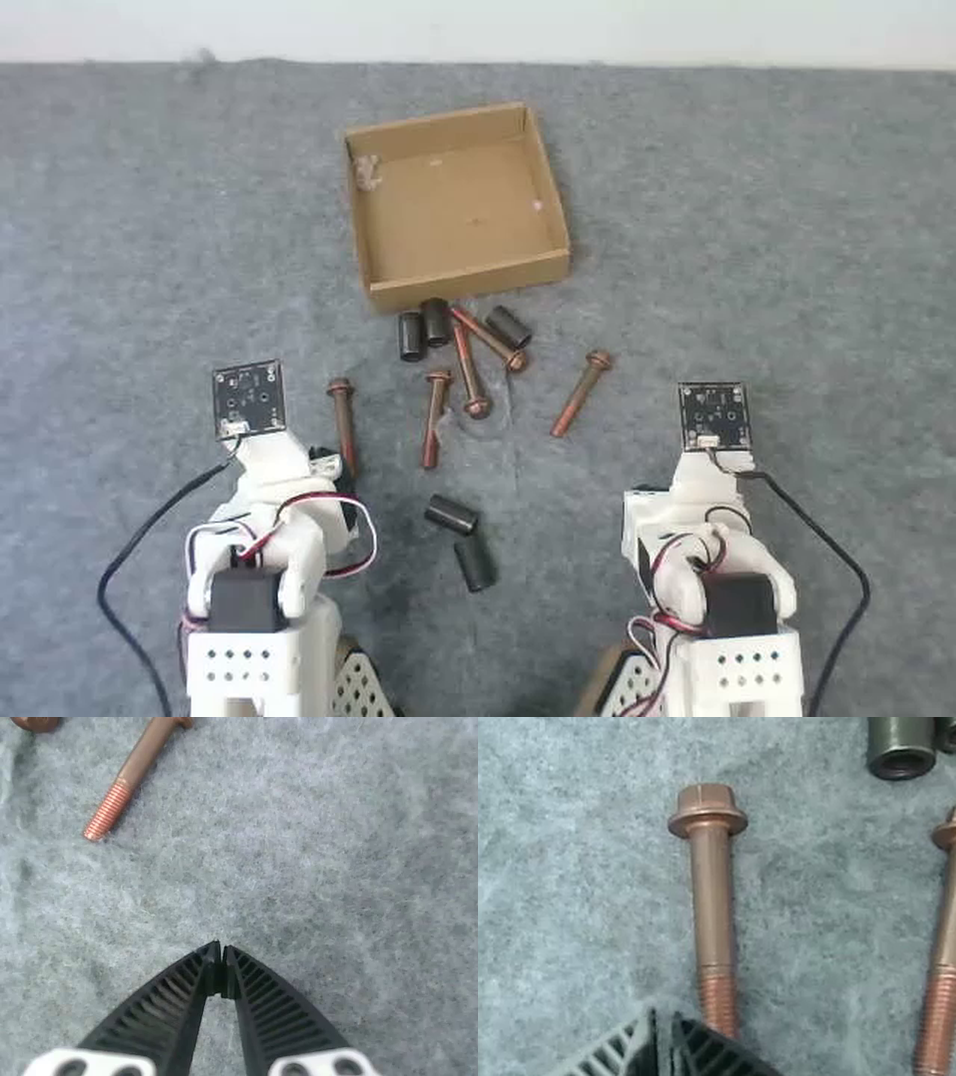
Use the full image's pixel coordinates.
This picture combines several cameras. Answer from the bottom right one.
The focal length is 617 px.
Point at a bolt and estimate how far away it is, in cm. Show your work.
Location: (711, 901)
Edge pixels: (700, 1000), (709, 785)
Span in pixels = sqrt((709 - 700)**2 + (1000 - 785)**2) = 215 px
Physical span ~ 5.4 cm
Distance from the camera = focal length * physical span / span in pixels = 617 * 5.4 / 215 = 15.5 cm
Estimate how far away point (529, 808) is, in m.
0.159
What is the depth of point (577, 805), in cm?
16.1
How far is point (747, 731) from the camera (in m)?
0.173
